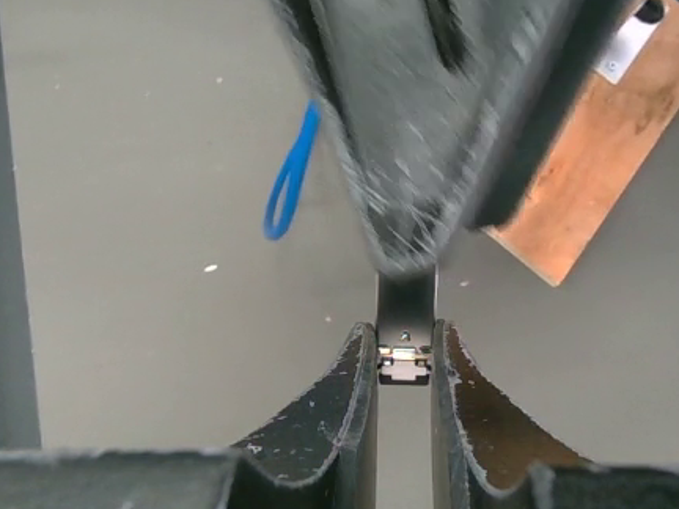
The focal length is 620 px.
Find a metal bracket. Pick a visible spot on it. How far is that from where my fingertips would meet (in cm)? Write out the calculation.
Where the fingertips would meet: pixel (408, 338), depth ≈ 14.9 cm
Metal bracket: pixel (404, 300), depth ≈ 13.8 cm
Ahead = object depth - fingertip depth = 13.8 - 14.9 = -1.1 cm
Right of the fingertips ≈ -0.1 cm
Down from the fingertips ≈ -1.0 cm
Total distance = √(ahead² + right² + down²) = √((-1.1)² + (-0.1)² + (-1.0)²) = 1.5 cm
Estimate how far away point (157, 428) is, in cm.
40.8
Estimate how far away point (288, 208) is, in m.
0.45
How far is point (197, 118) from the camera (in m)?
0.45
